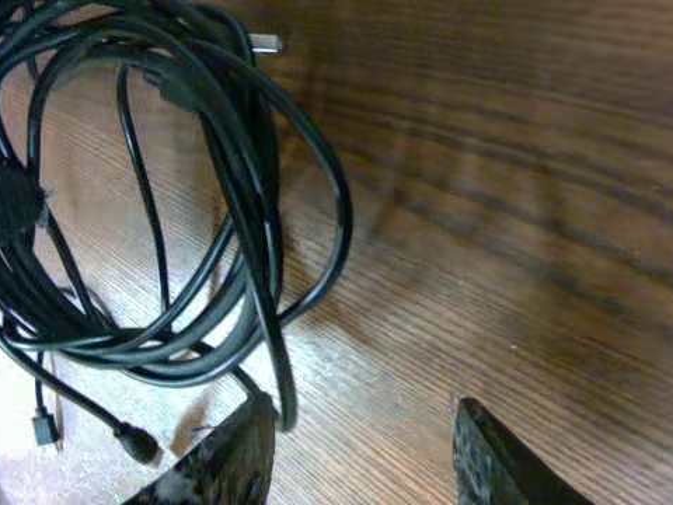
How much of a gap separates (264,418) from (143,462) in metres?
0.151

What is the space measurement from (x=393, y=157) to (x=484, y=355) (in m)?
0.057

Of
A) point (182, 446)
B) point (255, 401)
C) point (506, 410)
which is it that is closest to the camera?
point (255, 401)

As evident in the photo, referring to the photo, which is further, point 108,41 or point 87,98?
point 87,98

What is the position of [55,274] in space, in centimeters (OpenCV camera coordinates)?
(-15.0, 1.2, 25.4)

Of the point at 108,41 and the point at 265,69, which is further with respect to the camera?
the point at 265,69

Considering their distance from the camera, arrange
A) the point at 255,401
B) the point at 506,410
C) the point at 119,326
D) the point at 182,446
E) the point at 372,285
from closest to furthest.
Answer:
the point at 255,401 < the point at 506,410 < the point at 372,285 < the point at 182,446 < the point at 119,326

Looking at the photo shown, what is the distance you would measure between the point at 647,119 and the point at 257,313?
92 mm

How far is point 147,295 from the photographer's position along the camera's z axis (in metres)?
0.201

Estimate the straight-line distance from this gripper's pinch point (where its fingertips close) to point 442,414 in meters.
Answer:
0.033

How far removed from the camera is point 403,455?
127 mm

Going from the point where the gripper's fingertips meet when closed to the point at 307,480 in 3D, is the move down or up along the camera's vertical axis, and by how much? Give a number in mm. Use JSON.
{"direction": "down", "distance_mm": 40}

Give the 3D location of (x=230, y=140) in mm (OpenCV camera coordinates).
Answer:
(-22, -24, 99)

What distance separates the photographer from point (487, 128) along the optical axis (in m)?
0.106

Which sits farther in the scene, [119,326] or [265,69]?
[119,326]

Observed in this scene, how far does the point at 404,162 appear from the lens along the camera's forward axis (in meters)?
0.120

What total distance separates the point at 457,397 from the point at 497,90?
0.251ft

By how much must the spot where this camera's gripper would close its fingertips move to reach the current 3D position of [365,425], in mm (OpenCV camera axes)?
(2, 17, 40)

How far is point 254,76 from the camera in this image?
10.2 cm

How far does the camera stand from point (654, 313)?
8.7cm

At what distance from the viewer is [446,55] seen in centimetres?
11.1

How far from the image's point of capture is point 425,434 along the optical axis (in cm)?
12.2

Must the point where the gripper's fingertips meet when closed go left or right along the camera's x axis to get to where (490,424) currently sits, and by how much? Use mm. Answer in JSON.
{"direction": "right", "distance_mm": 20}

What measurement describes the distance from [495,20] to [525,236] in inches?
2.00

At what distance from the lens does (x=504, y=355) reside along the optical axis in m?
0.107

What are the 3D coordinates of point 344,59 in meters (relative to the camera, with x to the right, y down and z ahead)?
(0.002, -0.055, 0.130)
